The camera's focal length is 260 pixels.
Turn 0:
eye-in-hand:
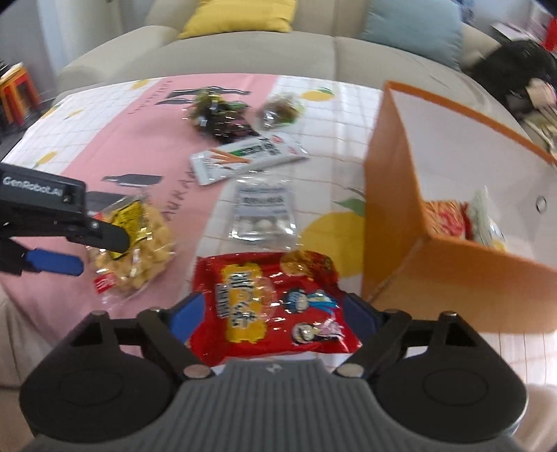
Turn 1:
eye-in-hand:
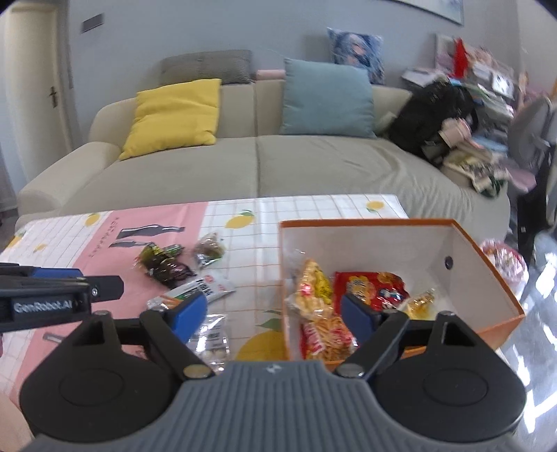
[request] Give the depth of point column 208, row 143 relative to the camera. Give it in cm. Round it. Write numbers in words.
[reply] one hundred centimetres
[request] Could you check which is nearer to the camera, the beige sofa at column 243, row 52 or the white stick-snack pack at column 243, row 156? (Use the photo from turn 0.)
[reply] the white stick-snack pack
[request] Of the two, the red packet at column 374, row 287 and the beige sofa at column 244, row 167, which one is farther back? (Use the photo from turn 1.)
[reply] the beige sofa
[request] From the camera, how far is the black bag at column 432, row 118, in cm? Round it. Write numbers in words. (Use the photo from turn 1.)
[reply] eighty-six centimetres
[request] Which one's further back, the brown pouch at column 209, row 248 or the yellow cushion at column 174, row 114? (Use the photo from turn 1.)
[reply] the yellow cushion
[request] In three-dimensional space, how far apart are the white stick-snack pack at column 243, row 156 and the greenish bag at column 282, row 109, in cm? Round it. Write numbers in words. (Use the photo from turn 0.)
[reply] ten centimetres
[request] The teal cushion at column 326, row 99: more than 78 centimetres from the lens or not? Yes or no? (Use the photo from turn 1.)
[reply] yes
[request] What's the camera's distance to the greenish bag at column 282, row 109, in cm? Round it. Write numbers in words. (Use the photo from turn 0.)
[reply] thirty-four centimetres
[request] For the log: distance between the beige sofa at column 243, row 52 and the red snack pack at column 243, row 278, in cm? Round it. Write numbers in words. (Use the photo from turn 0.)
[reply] sixty-nine centimetres
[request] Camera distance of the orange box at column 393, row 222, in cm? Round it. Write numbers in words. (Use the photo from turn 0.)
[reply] sixteen centimetres
